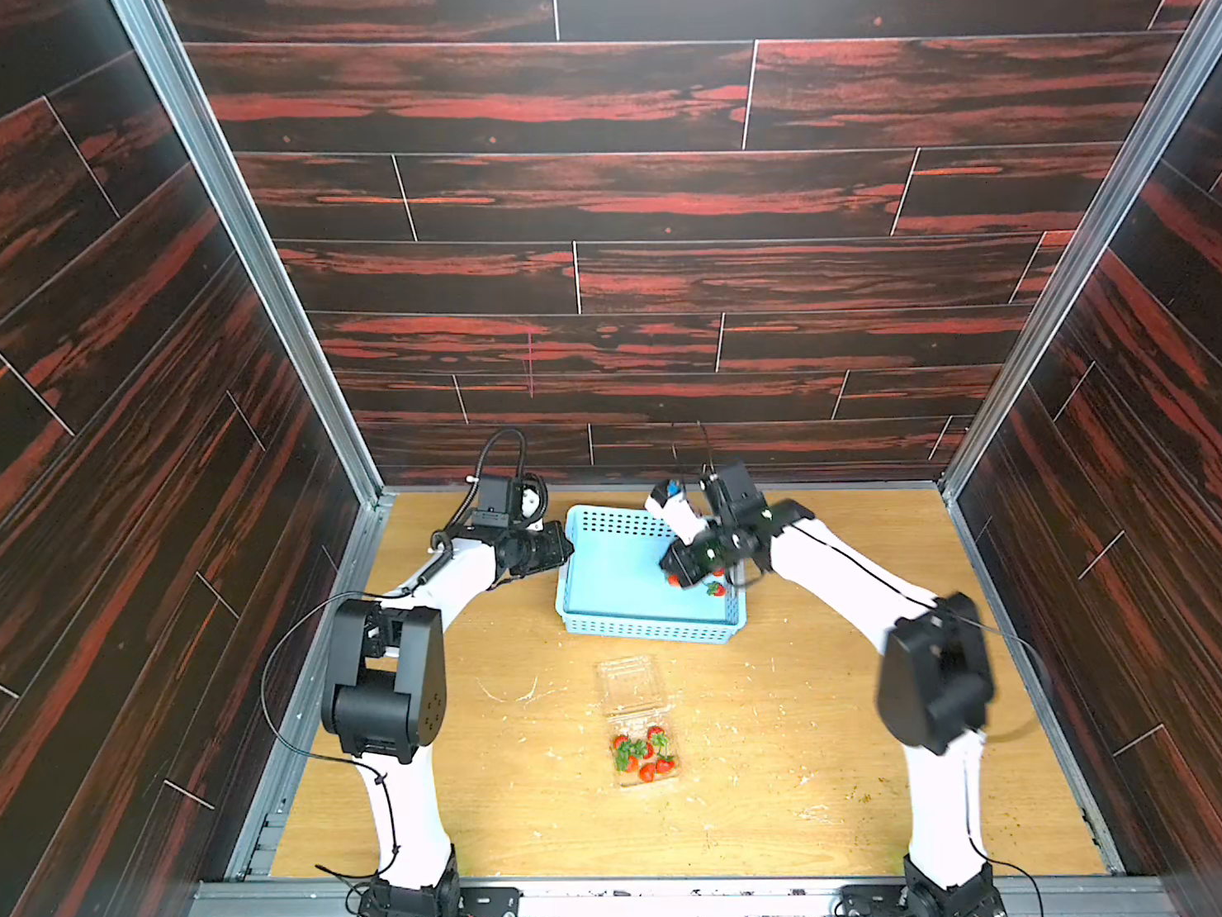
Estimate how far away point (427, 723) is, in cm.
54.5
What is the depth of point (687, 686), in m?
0.956
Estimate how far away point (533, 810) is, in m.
0.846
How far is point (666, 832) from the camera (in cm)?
81.9
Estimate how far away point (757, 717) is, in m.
0.923
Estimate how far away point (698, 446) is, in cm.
117.2
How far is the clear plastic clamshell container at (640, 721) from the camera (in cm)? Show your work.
True size ≈ 20.5 cm
Edges: (625, 655), (655, 787)
Apparent size = √((655 − 625)² + (787 − 655)²) = 135 px
Focal length ≈ 610 px
Distance = focal length × true size ÷ apparent size = 610 × 20.5 ÷ 135 = 92.6 cm
